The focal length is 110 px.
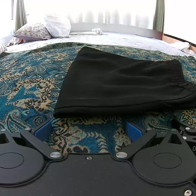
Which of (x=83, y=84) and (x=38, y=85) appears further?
(x=38, y=85)

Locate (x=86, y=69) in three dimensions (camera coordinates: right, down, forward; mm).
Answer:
(-24, -64, 244)

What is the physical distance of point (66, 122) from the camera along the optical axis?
146 millimetres

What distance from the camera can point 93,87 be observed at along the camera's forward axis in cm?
18.3

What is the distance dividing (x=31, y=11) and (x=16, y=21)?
0.270 m

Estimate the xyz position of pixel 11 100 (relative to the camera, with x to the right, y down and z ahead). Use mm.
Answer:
(-166, 5, 171)

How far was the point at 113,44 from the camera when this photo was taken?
63.3cm

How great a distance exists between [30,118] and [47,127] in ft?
0.159

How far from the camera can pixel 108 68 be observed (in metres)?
0.256

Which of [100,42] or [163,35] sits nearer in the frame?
[100,42]

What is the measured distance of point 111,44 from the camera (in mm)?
601

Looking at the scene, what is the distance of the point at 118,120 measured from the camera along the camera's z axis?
154 millimetres

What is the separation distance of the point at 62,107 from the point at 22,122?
6.7cm

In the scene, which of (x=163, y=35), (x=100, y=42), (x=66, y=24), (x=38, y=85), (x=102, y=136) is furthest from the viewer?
(x=163, y=35)

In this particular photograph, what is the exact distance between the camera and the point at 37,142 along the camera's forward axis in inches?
2.69

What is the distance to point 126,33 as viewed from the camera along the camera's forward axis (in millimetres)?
1453

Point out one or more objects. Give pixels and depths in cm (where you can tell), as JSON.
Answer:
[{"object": "black pants", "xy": [119, 84]}, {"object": "bed", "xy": [119, 40]}, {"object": "white pillow", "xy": [58, 25], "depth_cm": 82.8}, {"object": "floral pillow", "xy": [32, 31], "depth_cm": 79.3}]

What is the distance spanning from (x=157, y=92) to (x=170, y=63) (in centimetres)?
14.4
